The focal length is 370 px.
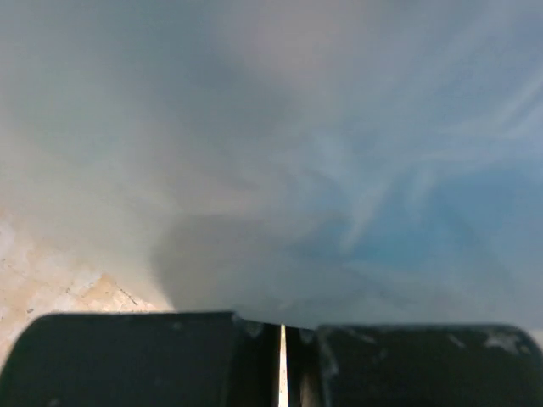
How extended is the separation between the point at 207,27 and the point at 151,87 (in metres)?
0.046

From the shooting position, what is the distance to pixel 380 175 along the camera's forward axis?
0.209 metres

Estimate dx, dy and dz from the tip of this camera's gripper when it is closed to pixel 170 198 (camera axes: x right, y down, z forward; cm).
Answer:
(-6.6, -2.2, 7.6)

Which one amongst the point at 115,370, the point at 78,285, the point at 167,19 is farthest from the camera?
the point at 78,285

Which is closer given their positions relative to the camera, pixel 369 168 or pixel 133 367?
pixel 133 367

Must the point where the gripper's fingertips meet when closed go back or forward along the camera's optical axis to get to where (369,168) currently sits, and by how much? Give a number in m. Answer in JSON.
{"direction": "forward", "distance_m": 0.061}

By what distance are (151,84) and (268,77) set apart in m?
0.067

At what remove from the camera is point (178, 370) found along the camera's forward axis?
0.031 metres

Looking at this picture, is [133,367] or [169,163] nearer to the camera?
[133,367]

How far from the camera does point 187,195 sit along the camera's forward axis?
22.2 cm

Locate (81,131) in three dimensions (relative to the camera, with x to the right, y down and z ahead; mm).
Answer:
(-111, -42, 217)

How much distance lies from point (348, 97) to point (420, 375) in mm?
197

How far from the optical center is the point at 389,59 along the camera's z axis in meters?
0.201

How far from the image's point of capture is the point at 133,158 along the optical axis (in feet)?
0.726

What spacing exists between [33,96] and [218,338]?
9.11 inches

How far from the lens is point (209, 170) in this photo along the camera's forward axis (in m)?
0.217

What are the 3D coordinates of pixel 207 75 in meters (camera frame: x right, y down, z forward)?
(-0.036, -0.073, 0.209)

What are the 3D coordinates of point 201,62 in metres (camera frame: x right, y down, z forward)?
(-0.039, -0.080, 0.208)

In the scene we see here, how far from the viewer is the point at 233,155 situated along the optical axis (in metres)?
0.214

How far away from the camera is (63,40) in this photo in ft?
0.668

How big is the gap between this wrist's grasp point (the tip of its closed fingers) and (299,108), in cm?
9.7

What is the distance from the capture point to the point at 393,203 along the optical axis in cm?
20.8

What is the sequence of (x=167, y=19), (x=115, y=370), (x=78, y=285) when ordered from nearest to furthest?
(x=115, y=370) < (x=167, y=19) < (x=78, y=285)

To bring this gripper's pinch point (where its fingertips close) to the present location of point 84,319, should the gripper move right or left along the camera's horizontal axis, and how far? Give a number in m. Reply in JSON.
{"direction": "left", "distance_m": 0.023}

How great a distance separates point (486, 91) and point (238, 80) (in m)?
0.139

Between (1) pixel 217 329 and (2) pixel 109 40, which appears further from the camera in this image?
(2) pixel 109 40

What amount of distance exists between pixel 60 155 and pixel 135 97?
5.8cm
